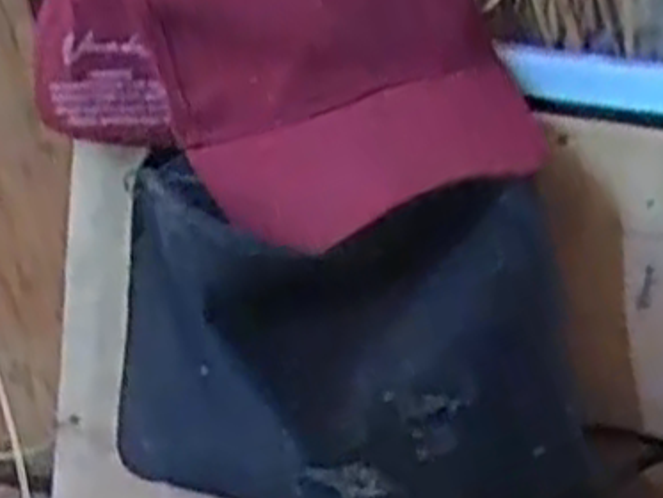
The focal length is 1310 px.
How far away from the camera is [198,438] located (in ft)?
2.09

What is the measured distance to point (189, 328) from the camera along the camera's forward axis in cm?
62.4

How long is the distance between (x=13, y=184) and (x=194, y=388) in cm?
31.2

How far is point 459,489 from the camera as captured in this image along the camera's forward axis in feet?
1.97

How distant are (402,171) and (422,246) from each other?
0.340 ft

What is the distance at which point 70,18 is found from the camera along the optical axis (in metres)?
0.67

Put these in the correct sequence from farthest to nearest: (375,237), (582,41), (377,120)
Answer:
(582,41) > (377,120) > (375,237)

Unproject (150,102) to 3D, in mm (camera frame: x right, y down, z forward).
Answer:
(-91, -74, 660)

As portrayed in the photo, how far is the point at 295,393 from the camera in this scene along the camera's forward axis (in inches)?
23.01

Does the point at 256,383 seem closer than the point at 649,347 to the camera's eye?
Yes

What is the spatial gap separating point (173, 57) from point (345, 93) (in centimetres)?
9.0

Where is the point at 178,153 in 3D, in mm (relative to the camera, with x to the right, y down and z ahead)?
(-77, -48, 658)

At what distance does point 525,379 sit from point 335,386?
8.5 cm

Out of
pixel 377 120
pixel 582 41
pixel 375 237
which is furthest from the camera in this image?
pixel 582 41

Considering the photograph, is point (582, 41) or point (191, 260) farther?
point (582, 41)

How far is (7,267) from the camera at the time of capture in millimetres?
935

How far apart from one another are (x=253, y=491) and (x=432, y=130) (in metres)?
0.20

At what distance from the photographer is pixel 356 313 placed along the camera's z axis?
0.58 m

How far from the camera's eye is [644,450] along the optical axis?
2.130 feet

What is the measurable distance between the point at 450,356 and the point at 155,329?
0.532 ft

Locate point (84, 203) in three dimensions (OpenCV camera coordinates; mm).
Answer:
(-128, -24, 680)

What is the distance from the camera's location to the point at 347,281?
1.883 ft

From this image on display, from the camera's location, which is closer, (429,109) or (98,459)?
(429,109)
